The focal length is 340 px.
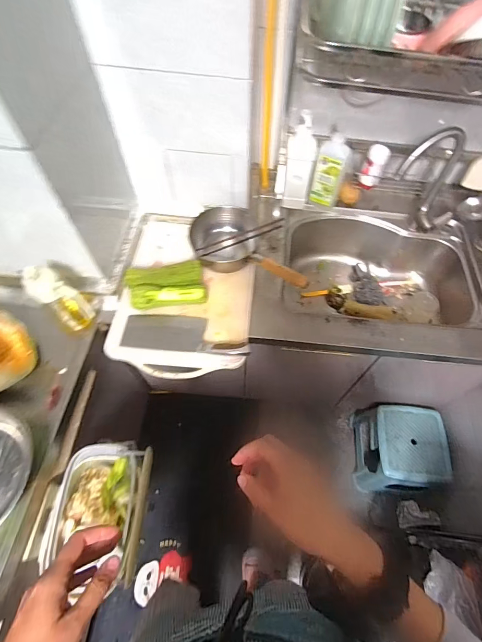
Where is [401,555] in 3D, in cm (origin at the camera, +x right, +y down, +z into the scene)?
(54.0, 77.0, 118.3)

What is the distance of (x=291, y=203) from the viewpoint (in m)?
0.995

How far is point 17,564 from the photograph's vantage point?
26.91 inches

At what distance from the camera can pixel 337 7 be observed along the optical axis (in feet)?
1.582

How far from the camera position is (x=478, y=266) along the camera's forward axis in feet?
3.046

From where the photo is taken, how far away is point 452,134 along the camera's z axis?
0.687m

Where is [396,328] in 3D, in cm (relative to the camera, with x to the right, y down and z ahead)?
(38.5, 1.3, 82.8)

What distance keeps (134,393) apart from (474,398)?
1.124m

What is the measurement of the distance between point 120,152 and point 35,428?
625 mm

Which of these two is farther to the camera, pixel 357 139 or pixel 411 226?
pixel 411 226

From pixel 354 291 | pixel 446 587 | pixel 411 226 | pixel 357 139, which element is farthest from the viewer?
pixel 354 291

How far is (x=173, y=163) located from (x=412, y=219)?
0.720 metres

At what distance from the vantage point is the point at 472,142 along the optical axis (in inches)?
37.66

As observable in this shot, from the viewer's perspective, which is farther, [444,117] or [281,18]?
[444,117]

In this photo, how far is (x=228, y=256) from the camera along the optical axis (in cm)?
92.7

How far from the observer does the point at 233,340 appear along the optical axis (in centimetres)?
78.8

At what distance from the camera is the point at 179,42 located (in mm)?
603

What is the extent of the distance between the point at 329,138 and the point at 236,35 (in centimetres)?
36.8

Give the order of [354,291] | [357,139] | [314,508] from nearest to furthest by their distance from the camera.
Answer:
[314,508] → [357,139] → [354,291]

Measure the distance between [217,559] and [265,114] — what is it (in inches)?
57.17

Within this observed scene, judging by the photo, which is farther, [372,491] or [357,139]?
[372,491]

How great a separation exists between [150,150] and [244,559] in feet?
4.316

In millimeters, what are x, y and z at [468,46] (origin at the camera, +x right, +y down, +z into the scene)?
(377, -456, 505)
